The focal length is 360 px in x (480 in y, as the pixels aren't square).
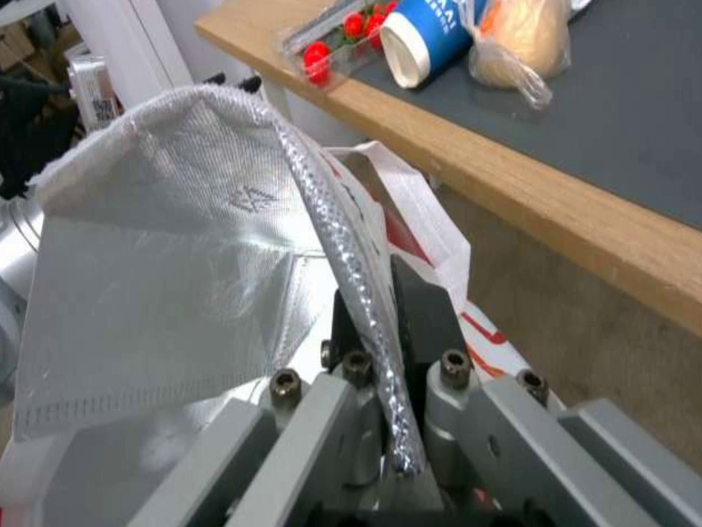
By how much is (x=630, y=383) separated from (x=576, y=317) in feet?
0.544

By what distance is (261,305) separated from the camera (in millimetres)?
227

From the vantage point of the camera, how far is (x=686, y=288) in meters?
0.190

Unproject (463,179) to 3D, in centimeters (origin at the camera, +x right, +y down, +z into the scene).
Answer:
(9.2, -5.2, 29.6)

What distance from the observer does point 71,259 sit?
19.0 centimetres

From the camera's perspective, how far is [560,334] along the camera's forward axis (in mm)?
947

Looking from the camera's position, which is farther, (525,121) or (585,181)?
(525,121)

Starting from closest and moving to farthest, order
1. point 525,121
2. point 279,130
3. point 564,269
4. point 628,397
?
point 279,130
point 525,121
point 628,397
point 564,269

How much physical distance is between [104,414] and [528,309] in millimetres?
1026

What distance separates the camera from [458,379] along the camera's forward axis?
0.306 feet

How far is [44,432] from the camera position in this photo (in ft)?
0.653

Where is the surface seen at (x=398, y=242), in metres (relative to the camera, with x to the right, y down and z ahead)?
(0.026, -0.008, 0.201)

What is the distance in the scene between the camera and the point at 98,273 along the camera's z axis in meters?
0.197

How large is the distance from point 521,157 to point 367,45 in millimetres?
230

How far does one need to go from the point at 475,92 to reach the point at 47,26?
153.01 inches

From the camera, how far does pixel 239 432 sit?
76 mm

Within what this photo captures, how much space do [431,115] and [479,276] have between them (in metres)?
0.840

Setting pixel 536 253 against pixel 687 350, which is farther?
pixel 536 253

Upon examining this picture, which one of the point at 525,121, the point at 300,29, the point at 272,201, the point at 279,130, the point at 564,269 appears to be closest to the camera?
the point at 279,130

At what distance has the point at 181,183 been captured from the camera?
0.553ft

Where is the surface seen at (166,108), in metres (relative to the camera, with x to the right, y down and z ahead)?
(-0.069, -0.043, 0.135)

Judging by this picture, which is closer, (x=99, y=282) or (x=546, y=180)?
(x=99, y=282)

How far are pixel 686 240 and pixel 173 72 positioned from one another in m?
1.405
